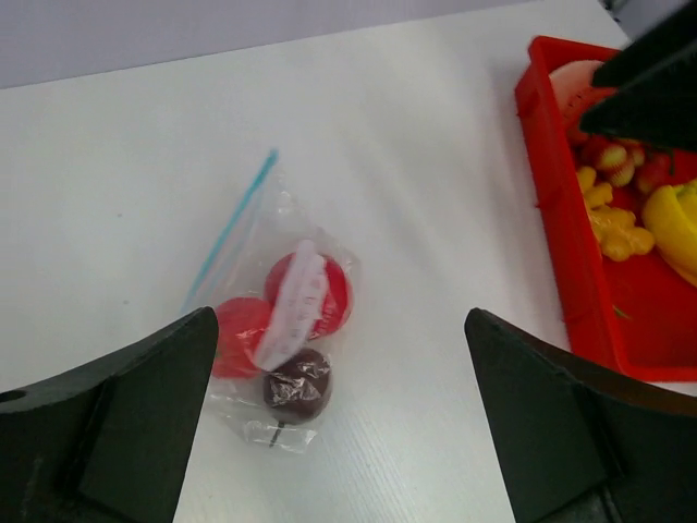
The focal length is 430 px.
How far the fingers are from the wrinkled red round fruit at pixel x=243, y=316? 20.1cm
